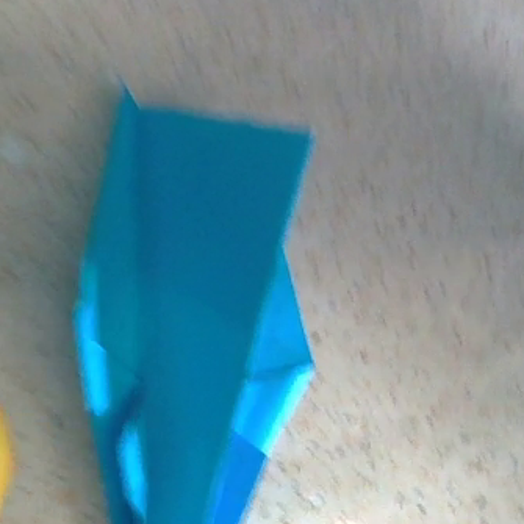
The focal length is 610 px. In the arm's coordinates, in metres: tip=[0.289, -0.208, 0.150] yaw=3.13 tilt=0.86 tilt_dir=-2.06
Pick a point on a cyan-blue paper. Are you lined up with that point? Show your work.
Cyan-blue paper: pixel (196, 360)
Going straight down, the gripper lands at: (124, 407)
Error right in the picture ~ 0.020 m
Error up in the picture ~ 0.014 m
Picture right, in the arm's axes = (cos(yaw), sin(yaw)) = (cos(3.13), sin(3.13)) = (-1.000, 0.012)
Picture up, in the arm's axes = (-sin(yaw), cos(yaw)) = (-0.012, -1.000)
Move = error right * picture right + error up * picture up = 0.020 * (-1.000, 0.012) + 0.014 * (-0.012, -1.000) = (-0.020, -0.014) m
Goal = tip + move = (0.289, -0.208) + (-0.020, -0.014) = (0.269, -0.222) m
Length of the move = sqrt((-0.020)**2 + (-0.014)**2) = 0.024 m
Lined up (within 0.02 m)? 0.024 >= 0.02, so no
